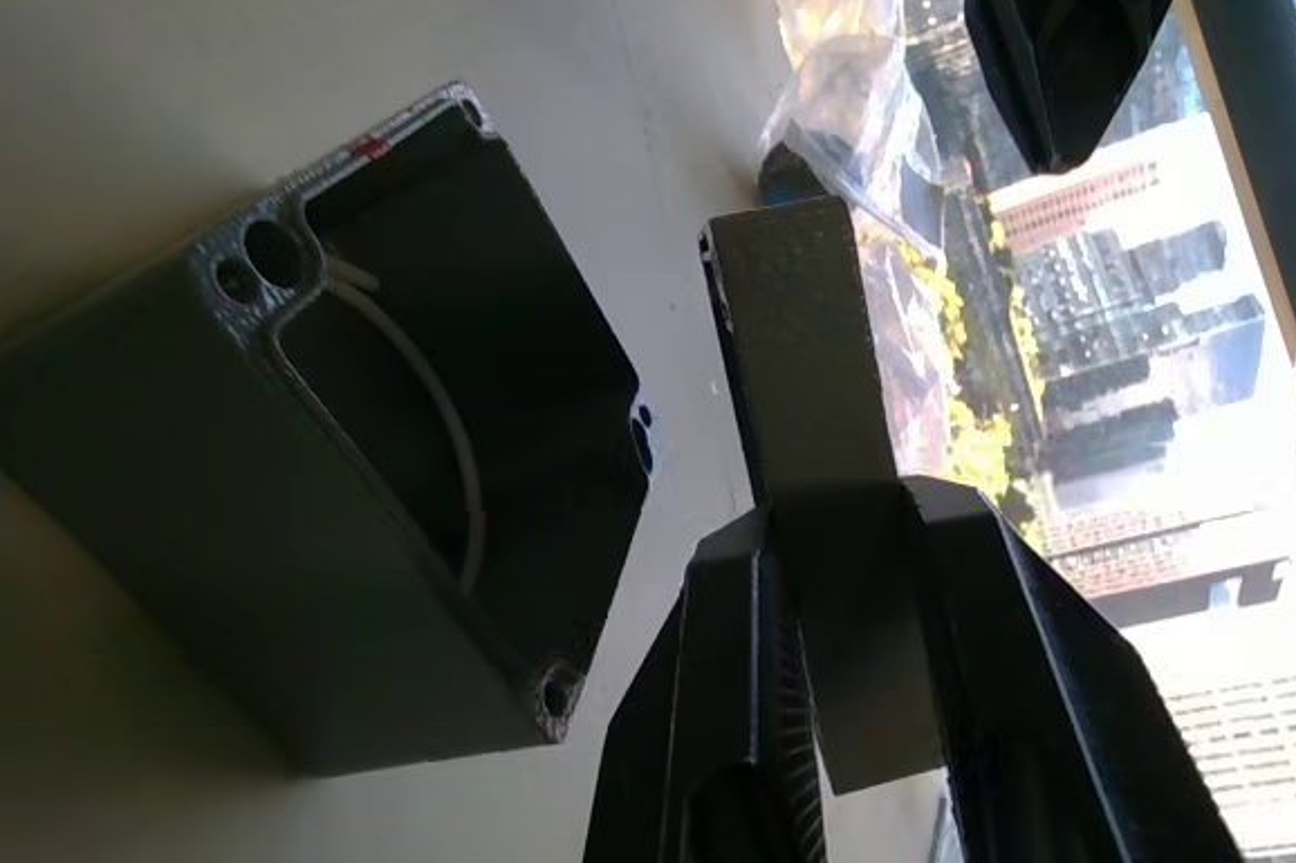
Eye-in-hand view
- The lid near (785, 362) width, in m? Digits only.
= 0.015
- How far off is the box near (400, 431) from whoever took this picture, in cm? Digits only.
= 14.8
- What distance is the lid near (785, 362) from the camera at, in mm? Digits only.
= 94
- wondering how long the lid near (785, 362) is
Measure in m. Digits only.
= 0.065
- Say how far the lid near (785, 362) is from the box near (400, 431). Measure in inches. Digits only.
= 3.2
